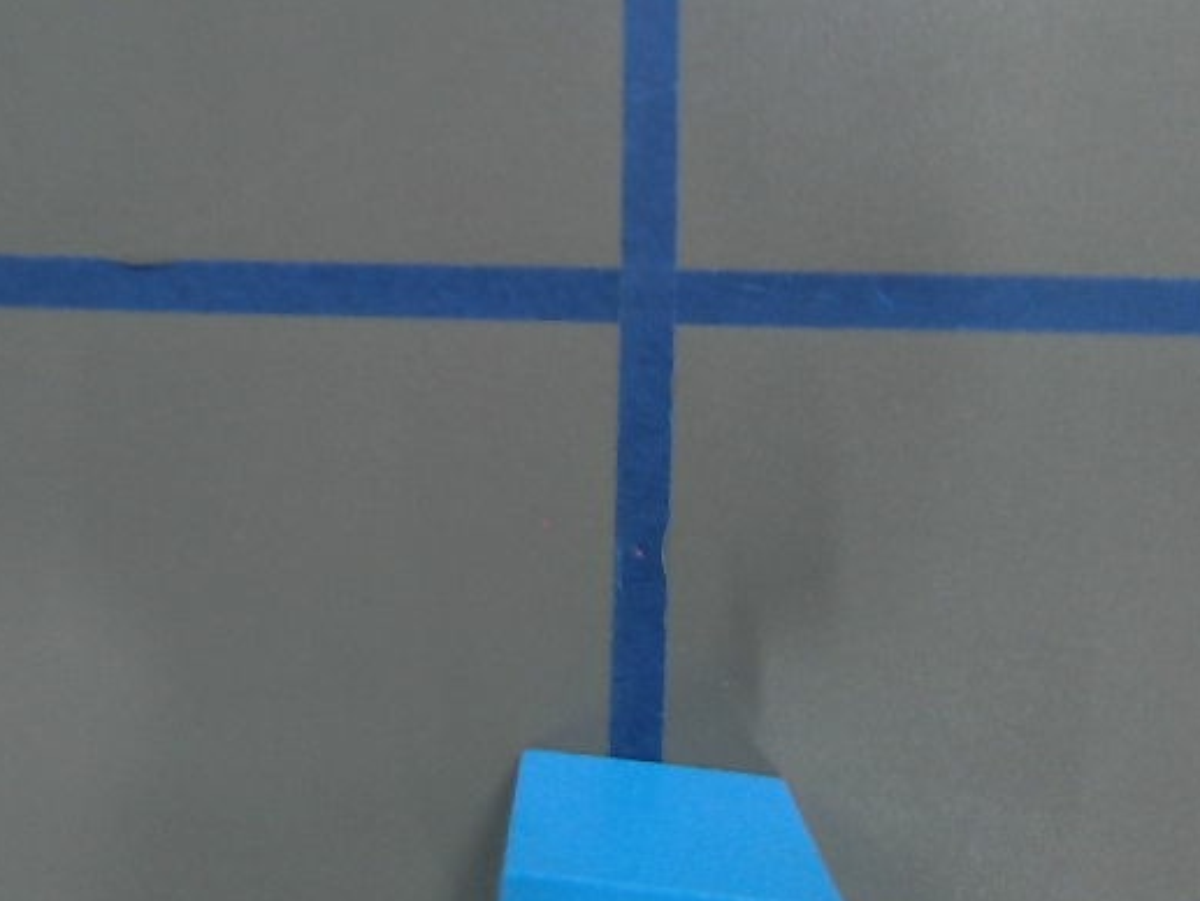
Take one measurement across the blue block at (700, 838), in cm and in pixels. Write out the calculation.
Physical size ≈ 4.9 cm
Edge pixels: (509, 838), (811, 838)
Apparent size = 811 - 509 = 302 px
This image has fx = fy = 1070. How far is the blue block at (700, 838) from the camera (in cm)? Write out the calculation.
Depth = focal length * physical size / apparent size = 1070 * 4.9 / 302 = 17.4 cm
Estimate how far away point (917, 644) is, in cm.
19.3
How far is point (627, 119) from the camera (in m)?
0.20
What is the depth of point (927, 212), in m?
0.19
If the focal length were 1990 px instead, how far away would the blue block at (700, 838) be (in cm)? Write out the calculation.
Depth = focal length * physical size / apparent size = 1990 * 4.9 / 302 = 32.3 cm
